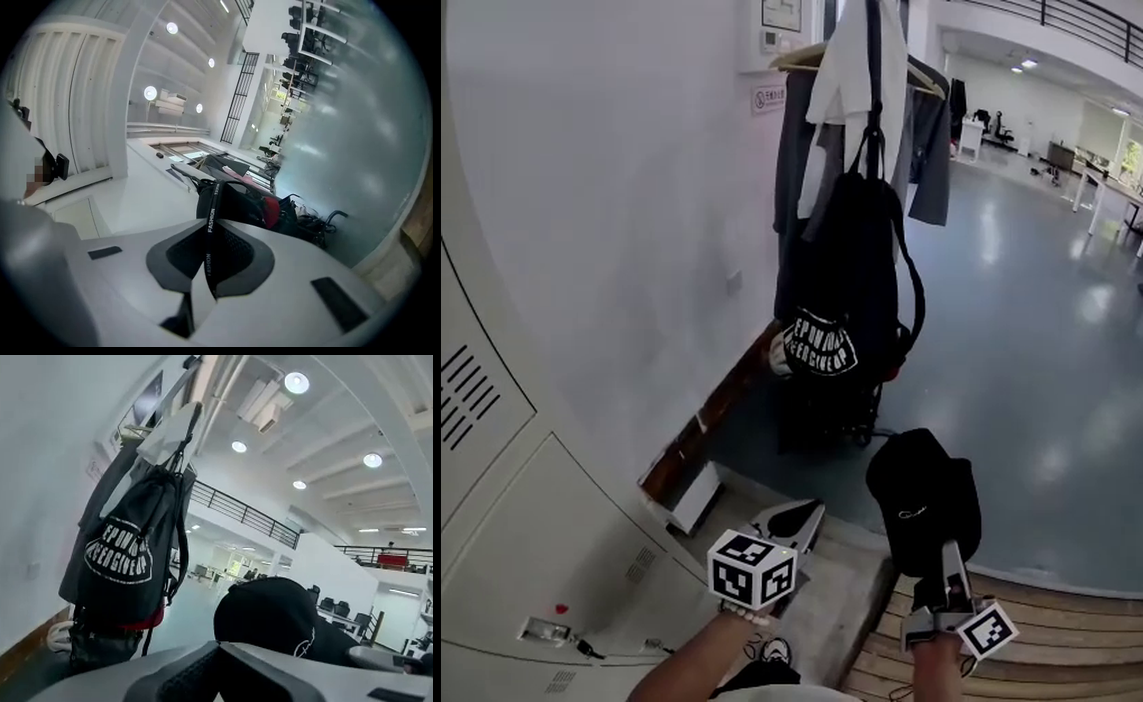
In three-dimensional space, how far apart are the point at (242, 481) and the point at (359, 613)? Answer: around 22.8 ft
What is the depth value of the point at (207, 434)? Answer: around 19.3 ft
Which sits closer to the camera, the point at (359, 613) or the cap at (267, 612), in this frame? Answer: the cap at (267, 612)
What is the distance between the camera and the point at (293, 555)? Answer: around 26.5 ft
Range to the point at (364, 598)? Answer: around 14.6 ft
How much distance separates the camera from the point at (312, 652)? Answer: around 0.5 ft
